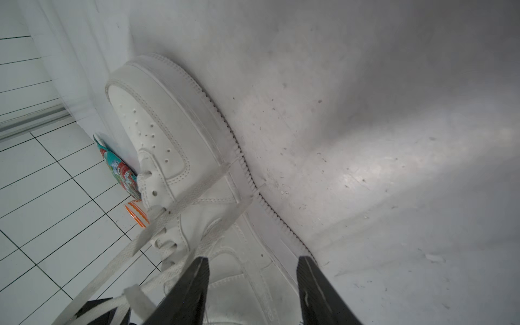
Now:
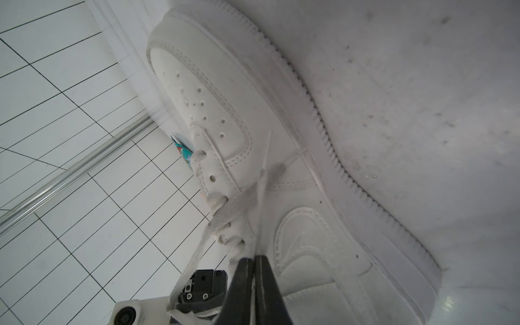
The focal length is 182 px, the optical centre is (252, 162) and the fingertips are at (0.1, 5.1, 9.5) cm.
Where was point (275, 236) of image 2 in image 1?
[201, 239]
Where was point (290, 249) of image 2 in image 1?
[212, 249]
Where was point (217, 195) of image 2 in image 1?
[156, 207]
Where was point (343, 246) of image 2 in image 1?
[252, 247]
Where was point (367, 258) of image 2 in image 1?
[269, 256]
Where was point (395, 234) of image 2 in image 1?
[290, 239]
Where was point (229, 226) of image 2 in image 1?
[165, 232]
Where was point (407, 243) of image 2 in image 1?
[296, 246]
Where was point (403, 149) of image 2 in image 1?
[303, 173]
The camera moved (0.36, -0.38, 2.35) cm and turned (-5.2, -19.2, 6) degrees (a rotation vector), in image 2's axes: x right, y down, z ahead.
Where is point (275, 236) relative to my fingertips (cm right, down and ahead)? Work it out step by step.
In image 1: (201, 239)
Lens distortion: small, but non-square pixels can throw off triangulation
Estimated depth ≈ 10.4 cm
Right of the camera ≈ 1.3 cm
Down from the camera ≈ 4.0 cm
From the fingertips = (right, down, depth) − fingertips = (1.3, 4.0, 10.4) − (0.1, 5.1, 9.5) = (1.2, -1.1, 0.9) cm
Would closing now pinch that exact spot? maybe
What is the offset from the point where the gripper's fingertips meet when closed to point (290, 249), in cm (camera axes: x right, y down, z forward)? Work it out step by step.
In image 1: (212, 249)
Lens distortion: small
With the camera's turn undone = (212, 249) rotated by (5.2, 19.2, -6) degrees = (282, 229)
Parallax in y = 229 − 249 = -20 px
Pixels from centre = 229 − 162 = 67 px
Depth = (focal length × move down − pixels from centre × move ahead) / parallax = (182 × (-0.38) − 67 × 2.35) / (-20) = (-69.16 − 157.45) / (-20) = -226.61 / (-20) = 11.3 cm
Right of the camera ≈ 2.4 cm
Down from the camera ≈ 5.1 cm
From the fingertips = (right, down, depth) − fingertips = (2.4, 5.1, 11.3) − (0.1, 5.1, 9.5) = (2.3, 0.0, 1.8) cm
Would closing now pinch that exact spot? no
